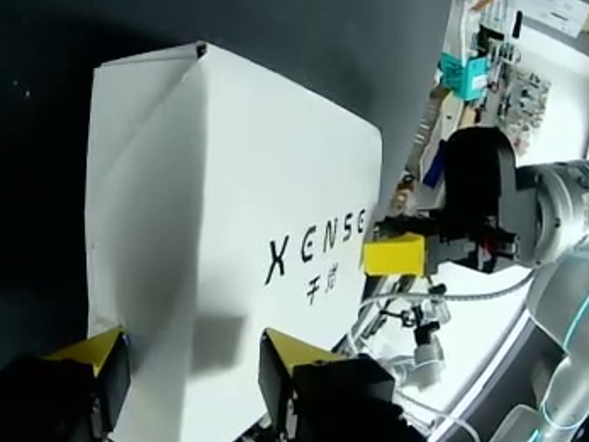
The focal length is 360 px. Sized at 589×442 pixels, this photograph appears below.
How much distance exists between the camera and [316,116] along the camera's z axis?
14.3 cm

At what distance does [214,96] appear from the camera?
84 mm

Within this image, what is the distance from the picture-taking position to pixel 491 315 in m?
4.16

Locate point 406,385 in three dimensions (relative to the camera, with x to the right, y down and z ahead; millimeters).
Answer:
(485, 644, 1295)

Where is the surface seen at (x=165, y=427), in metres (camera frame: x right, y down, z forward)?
(-0.038, 0.070, 0.099)

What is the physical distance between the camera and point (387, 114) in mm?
428

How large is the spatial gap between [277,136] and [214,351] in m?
0.07

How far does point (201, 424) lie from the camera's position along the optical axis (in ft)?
0.35

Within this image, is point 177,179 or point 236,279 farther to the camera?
point 236,279

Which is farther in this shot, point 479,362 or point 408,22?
point 479,362

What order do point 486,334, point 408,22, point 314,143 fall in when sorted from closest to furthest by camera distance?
point 314,143, point 408,22, point 486,334

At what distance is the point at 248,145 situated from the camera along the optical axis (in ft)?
0.33

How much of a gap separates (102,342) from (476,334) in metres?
5.11

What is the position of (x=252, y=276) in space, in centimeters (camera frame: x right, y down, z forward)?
(-1.4, 1.8, 11.7)

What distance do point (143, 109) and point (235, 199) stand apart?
0.117 ft

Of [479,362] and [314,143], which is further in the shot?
[479,362]

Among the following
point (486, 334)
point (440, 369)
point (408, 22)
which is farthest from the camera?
point (486, 334)

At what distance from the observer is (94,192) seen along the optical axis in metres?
0.10

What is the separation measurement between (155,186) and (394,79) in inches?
15.15

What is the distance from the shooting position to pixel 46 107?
0.308ft

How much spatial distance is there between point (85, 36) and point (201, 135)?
0.206ft

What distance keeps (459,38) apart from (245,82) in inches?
51.75

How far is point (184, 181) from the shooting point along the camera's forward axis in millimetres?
86
